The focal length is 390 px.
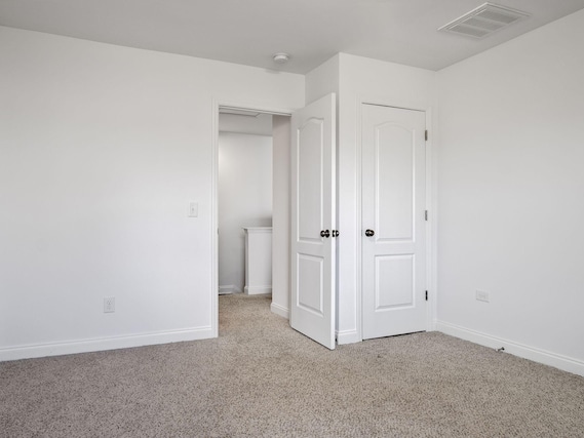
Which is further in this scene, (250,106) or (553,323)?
(250,106)

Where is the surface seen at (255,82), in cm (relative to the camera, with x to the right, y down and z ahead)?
(-35, -127, 366)

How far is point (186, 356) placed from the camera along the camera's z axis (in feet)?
9.73

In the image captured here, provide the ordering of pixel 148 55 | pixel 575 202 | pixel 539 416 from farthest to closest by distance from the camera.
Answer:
pixel 148 55 → pixel 575 202 → pixel 539 416

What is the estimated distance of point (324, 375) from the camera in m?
2.62

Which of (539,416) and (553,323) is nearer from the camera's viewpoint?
(539,416)

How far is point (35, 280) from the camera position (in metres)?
2.91

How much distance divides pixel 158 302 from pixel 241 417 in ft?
5.09

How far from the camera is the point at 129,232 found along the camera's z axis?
3.19 metres

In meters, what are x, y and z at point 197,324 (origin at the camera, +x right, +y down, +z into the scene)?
(-0.83, 0.92, 3.41)

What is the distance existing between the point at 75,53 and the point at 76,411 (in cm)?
258

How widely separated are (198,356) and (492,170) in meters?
2.78

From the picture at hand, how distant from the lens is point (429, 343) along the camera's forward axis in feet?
11.1

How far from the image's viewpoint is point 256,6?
8.50ft

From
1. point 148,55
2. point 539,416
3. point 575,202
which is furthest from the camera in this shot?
point 148,55

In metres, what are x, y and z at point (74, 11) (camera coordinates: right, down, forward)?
(-1.48, -1.41, 2.62)

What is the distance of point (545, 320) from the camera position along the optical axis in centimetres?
293

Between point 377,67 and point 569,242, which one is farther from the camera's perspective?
point 377,67

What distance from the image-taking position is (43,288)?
9.63 ft

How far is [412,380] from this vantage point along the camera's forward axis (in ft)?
8.42

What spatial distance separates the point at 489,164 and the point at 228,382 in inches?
105

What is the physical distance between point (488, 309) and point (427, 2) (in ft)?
7.88

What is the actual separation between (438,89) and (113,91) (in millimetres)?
2921
